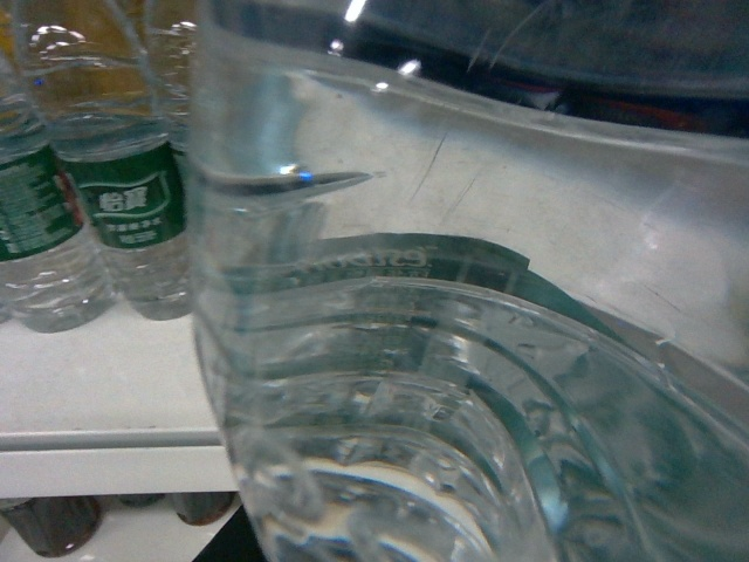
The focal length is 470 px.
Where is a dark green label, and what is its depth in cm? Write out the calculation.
Position in the image: (38, 217)
Edges: (9, 162), (44, 250)
Span in the image = √((44 − 9)² + (250 − 162)²) = 95 px
Actual span ≈ 5.2 cm
Depth = focal length × actual span / span in the image = 470 × 5.2 / 95 = 25.7 cm
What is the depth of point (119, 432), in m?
0.253
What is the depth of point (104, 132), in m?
0.243
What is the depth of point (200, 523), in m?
0.496
